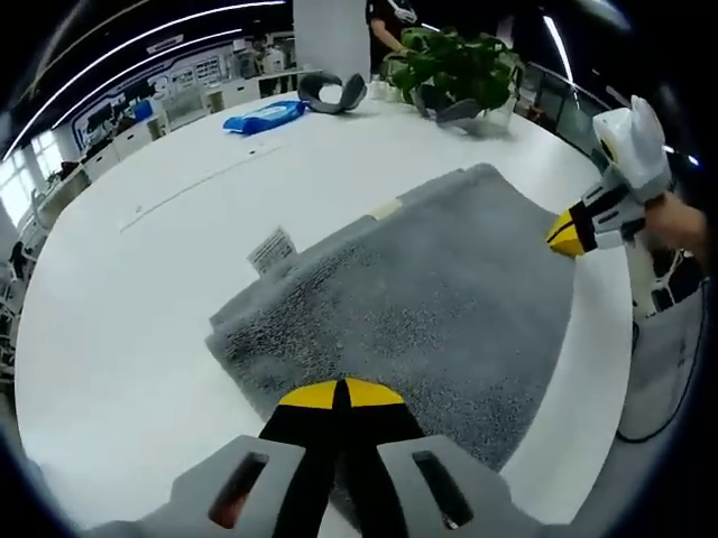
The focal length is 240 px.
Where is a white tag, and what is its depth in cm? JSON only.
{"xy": [277, 247], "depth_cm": 13.9}
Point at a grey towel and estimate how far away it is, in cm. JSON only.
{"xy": [438, 302], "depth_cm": 13.8}
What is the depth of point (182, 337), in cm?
13.5
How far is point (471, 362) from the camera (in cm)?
11.5
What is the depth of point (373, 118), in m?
0.44
